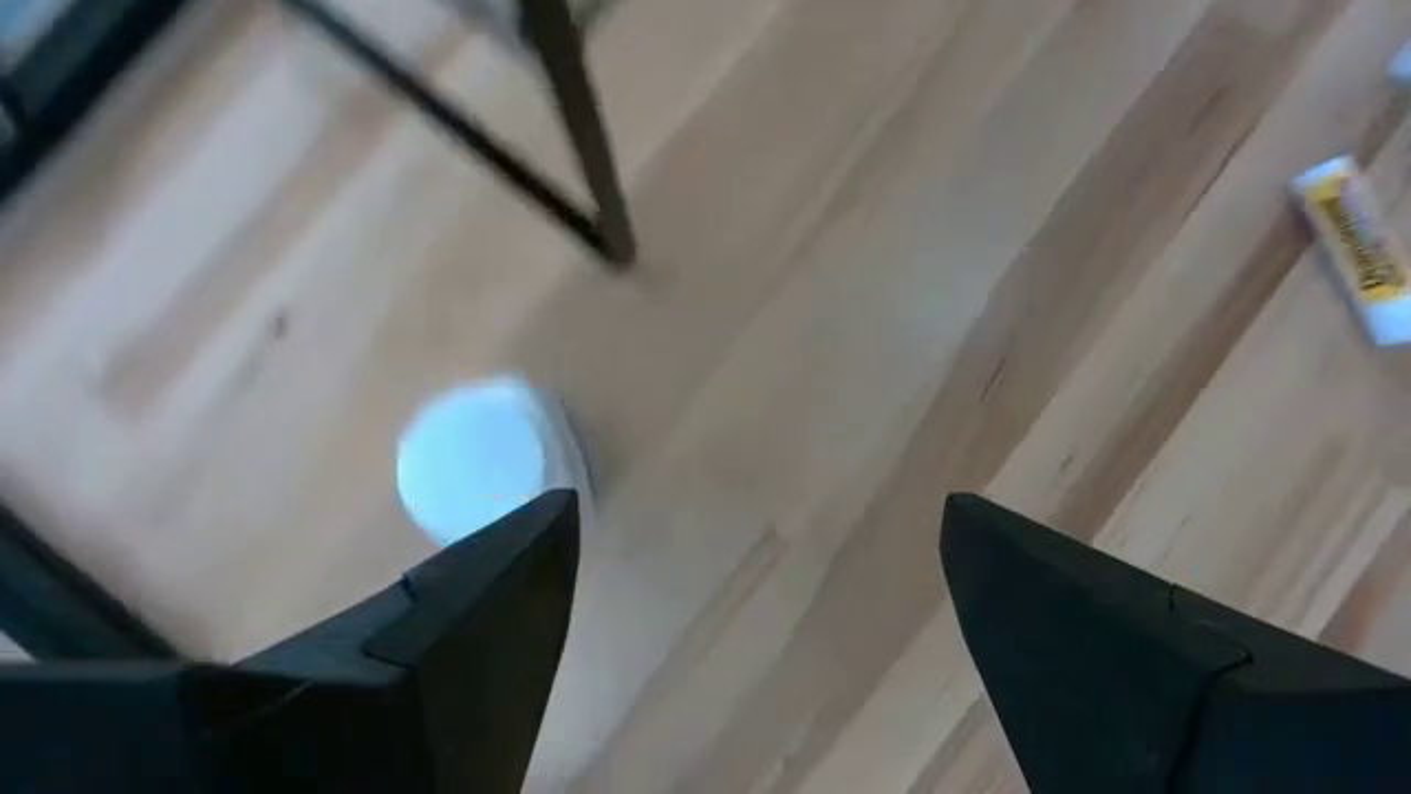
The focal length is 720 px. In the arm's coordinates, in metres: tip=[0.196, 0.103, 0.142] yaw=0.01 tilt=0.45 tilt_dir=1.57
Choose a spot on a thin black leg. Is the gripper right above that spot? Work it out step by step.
Thin black leg: at (578, 129)
Where the gripper would land: (736, 496)
Error right in the image ~ -0.044 m
Error up in the image ~ 0.098 m
Image right, in the arm's axes = (cos(yaw), sin(yaw)) = (cos(0.01), sin(0.01)) = (1.000, 0.010)
Image up, in the arm's axes = (-sin(yaw), cos(yaw)) = (-0.010, 1.000)
Move = error right * image right + error up * image up = -0.044 * (1.000, 0.010) + 0.098 * (-0.010, 1.000) = (-0.045, 0.098) m
Target = tip + move = (0.196, 0.103) + (-0.045, 0.098) = (0.151, 0.201) m
Length of the move = sqrt((-0.045)**2 + 0.098**2) = 0.108 m
Lined up (within 0.02 m)? 0.108 >= 0.02, so no
